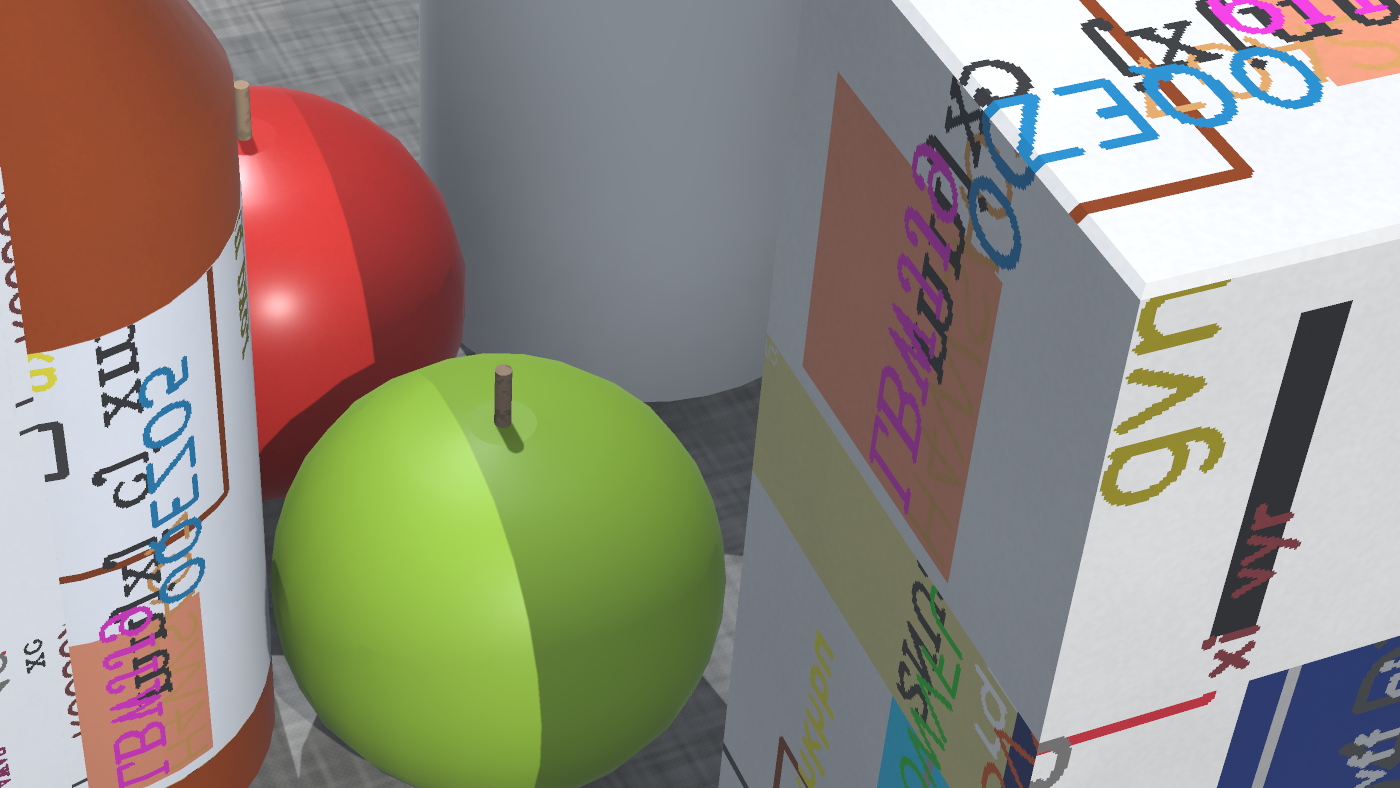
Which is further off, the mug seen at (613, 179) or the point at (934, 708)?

Looks like the mug seen at (613, 179).

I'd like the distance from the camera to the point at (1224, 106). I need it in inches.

8.2 inches, roughly.

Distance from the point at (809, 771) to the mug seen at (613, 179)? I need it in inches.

7.5 inches

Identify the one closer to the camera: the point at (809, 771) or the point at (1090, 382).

That's the point at (1090, 382).

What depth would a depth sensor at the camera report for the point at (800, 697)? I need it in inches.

Estimated at 10.8 inches.

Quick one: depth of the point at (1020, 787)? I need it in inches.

Close to 9.0 inches.

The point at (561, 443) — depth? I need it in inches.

That's 15.0 inches.

